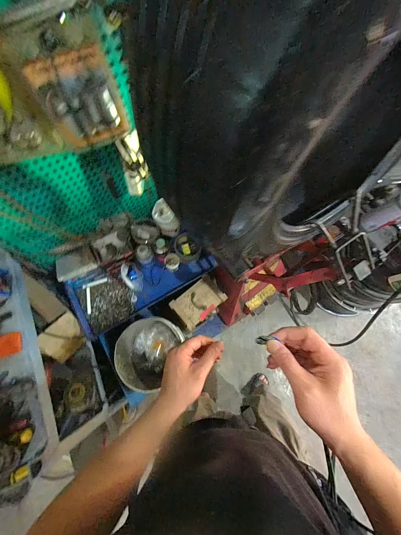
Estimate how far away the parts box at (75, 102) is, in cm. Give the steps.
Edges: (57, 51), (96, 145)
Physical size: about 14.6 cm
Size in the image = sqrt((96 - 57)^2 + (145 - 51)^2) = 102 px
Focal length: about 220 px
Depth = focal length * physical size / size in the image = 220 * 14.6 / 102 = 31.5 cm
